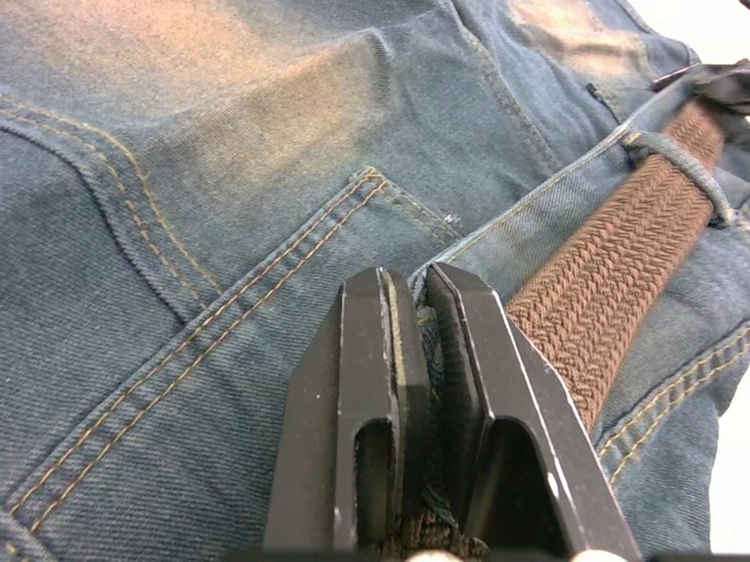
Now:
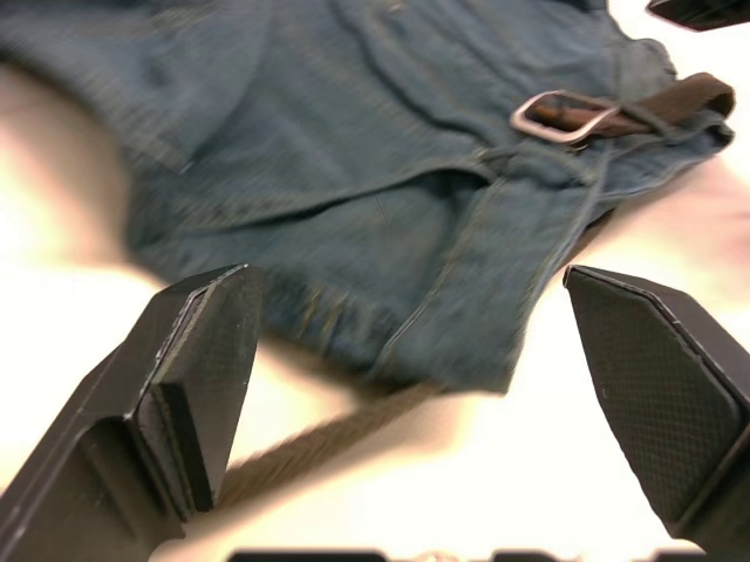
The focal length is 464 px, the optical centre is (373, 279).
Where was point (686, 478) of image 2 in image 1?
on the gripper
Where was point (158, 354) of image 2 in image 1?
on the gripper
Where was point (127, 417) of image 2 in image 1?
on the gripper
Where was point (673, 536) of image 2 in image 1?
on the gripper
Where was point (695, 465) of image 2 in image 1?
on the gripper
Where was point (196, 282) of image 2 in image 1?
on the gripper
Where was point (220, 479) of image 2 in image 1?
on the gripper
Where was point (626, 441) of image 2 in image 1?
on the gripper
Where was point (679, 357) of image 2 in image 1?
on the gripper
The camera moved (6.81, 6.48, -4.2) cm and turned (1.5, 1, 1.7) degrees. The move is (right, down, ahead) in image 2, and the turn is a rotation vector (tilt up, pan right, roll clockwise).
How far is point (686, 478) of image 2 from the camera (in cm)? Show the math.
In image 1: it moves with the camera, so can't triangulate
Depth ≈ 6.5 cm
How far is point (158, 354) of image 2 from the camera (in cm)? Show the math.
In image 1: it moves with the camera, so can't triangulate
Depth ≈ 6.2 cm
